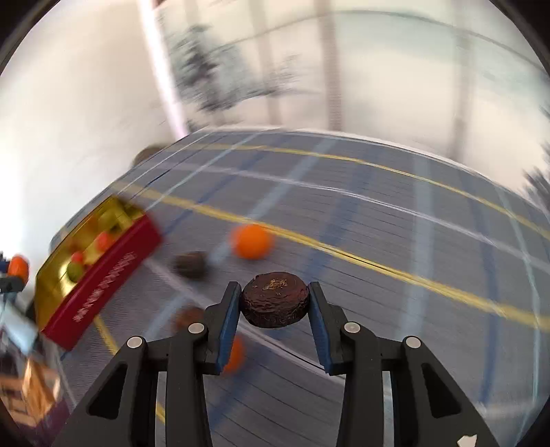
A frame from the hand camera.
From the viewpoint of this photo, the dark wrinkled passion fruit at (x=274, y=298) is 10.3 centimeters away.
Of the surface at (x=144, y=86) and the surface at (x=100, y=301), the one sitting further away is the surface at (x=144, y=86).
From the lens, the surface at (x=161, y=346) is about 6.5 centimeters away.
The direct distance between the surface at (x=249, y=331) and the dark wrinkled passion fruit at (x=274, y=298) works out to 8.0 centimeters.
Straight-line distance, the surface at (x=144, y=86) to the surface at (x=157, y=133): 46.9 centimeters.
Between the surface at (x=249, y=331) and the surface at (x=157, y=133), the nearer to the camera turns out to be the surface at (x=249, y=331).
